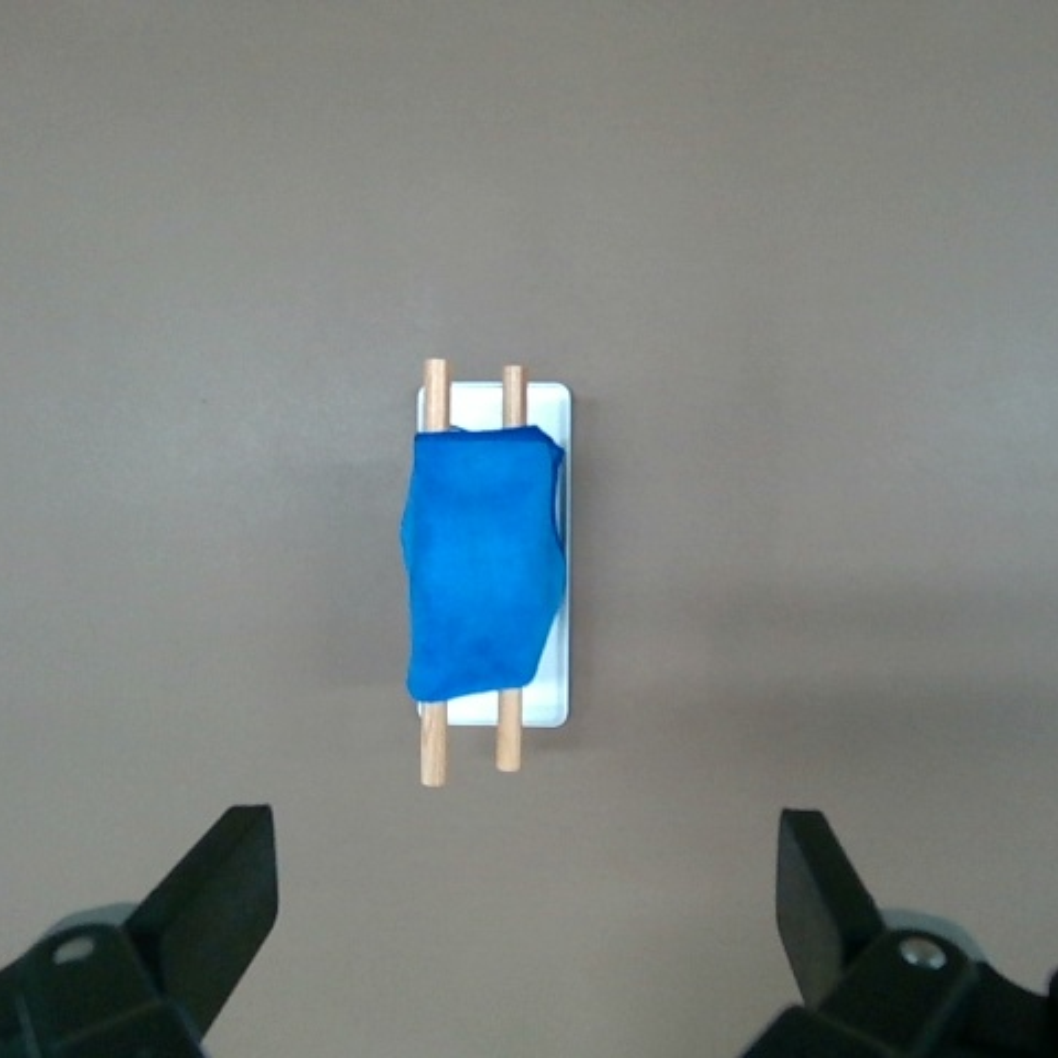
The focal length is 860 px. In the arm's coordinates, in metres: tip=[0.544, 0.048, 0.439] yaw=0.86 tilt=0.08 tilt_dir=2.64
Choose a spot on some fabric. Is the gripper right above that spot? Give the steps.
Fabric: pixel (481, 545)
Spot straight below the gripper: (579, 622)
Gap right in the picture ≈ -0.051 m
Gap up in the picture ≈ 0.058 m
Picture right, in the arm's axes = (cos(yaw), sin(yaw)) = (cos(0.86), sin(0.86)) = (0.652, 0.758)
Picture up, in the arm's axes = (-sin(yaw), cos(yaw)) = (-0.758, 0.652)
Move = gap right · picture right + gap up · picture up = -0.051 · (0.652, 0.758) + 0.058 · (-0.758, 0.652) = (-0.077, -0.001) m
Target = tip + move = (0.544, 0.048) + (-0.077, -0.001) = (0.467, 0.047) m
Length of the move = √((-0.077)² + (-0.001)²) = 0.077 m
Lined up (within 0.02 m)? 0.077 ≥ 0.02, so no
